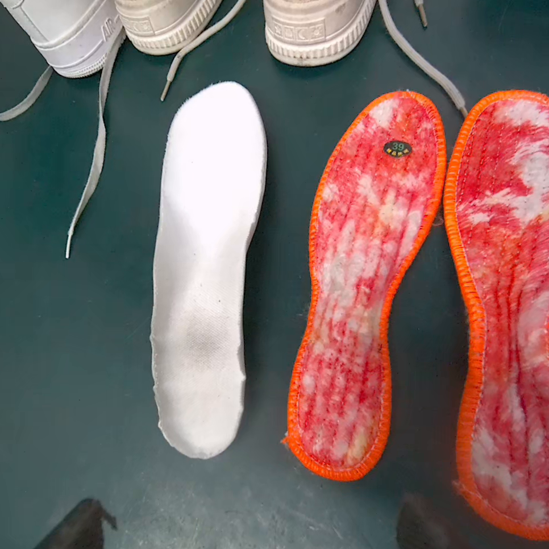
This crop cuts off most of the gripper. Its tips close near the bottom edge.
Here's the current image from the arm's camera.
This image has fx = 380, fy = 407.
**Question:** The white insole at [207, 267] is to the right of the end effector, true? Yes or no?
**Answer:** No.

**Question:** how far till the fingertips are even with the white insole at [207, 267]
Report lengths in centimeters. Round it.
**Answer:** ~18cm.

